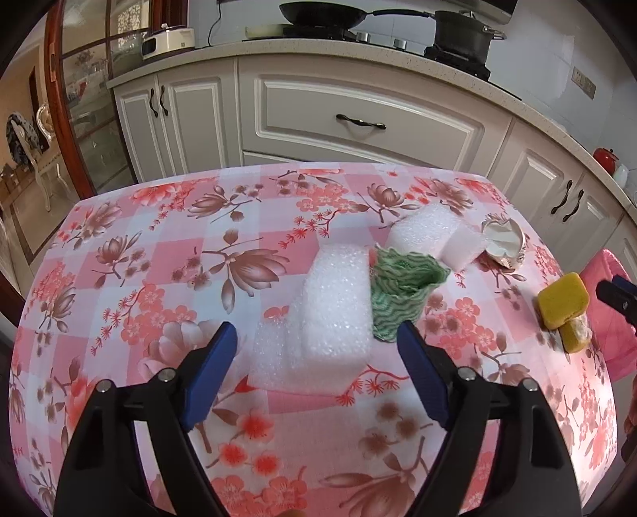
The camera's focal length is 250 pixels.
> From the camera, how far is the spot at pixel (201,249)?
a: 0.219 m
b: 0.411 m
c: 0.768 m
d: 1.436 m
a
> Say which is nearer to the lens: the spot at pixel (288,415) or the spot at pixel (214,374).
a: the spot at pixel (288,415)
b: the spot at pixel (214,374)
b
> whats closer to the camera the spot at pixel (125,344) or the spot at pixel (190,76)
a: the spot at pixel (125,344)
b: the spot at pixel (190,76)
a
> how far is it the spot at pixel (475,168) to the spot at pixel (214,374)
a: 0.689 m
b: 0.397 m
c: 1.198 m
d: 2.082 m
a
> From the camera's point of view, is the spot at pixel (475,168) or the spot at pixel (268,285) farther away?
a: the spot at pixel (475,168)
b: the spot at pixel (268,285)
a
> Give the 3D distance separating the spot at pixel (288,415) and the spot at pixel (125,344).
a: 0.031 m
b: 0.086 m
c: 0.052 m
d: 0.144 m
d
